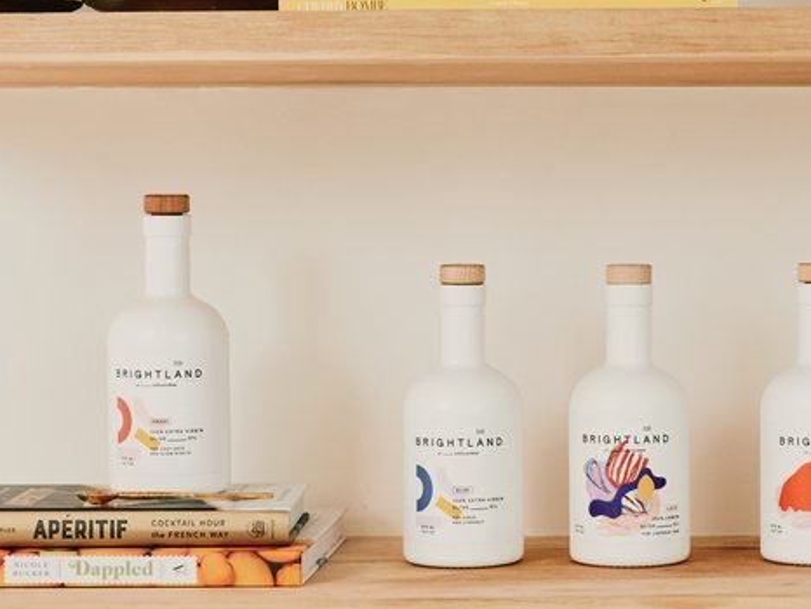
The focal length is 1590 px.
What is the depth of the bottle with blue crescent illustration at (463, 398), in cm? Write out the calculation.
Edge pixels: (463, 264), (463, 568)
Actual span ≈ 23.6 cm
Span in pixels = 568 − 264 = 304 px
Depth = focal length × actual span ÷ span in pixels = 1590 × 23.6 ÷ 304 = 123.4 cm
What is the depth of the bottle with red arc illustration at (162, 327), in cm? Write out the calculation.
Edge pixels: (164, 194), (170, 493)
Actual span ≈ 23.4 cm
Span in pixels = √((170 − 164)² + (493 − 194)²) = 299 px
Depth = focal length × actual span ÷ span in pixels = 1590 × 23.4 ÷ 299 = 124.4 cm
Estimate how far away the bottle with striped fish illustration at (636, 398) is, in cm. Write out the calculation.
Edge pixels: (630, 264), (628, 568)
Actual span ≈ 23.8 cm
Span in pixels = √((630 − 628)² + (568 − 264)²) = 304 px
Depth = focal length × actual span ÷ span in pixels = 1590 × 23.8 ÷ 304 = 124.5 cm
